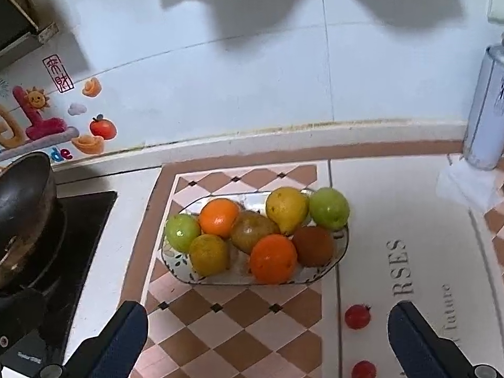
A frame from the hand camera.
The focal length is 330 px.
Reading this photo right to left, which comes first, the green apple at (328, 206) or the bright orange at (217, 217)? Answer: The green apple
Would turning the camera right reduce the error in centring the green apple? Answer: Yes
